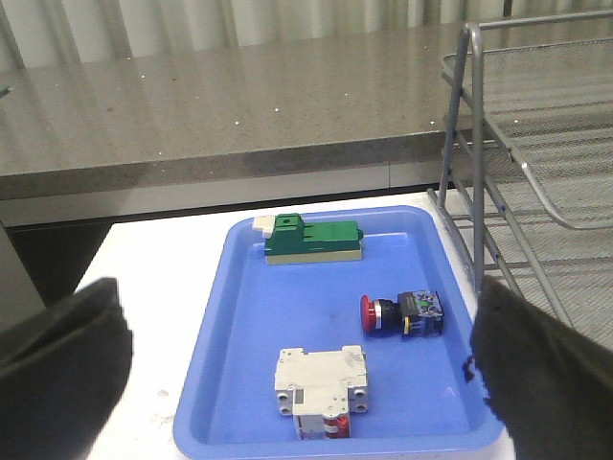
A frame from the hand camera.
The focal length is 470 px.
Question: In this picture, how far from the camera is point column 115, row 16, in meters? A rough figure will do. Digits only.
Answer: 1.17

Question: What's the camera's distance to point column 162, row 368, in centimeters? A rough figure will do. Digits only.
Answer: 46

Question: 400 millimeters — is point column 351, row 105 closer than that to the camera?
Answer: No.

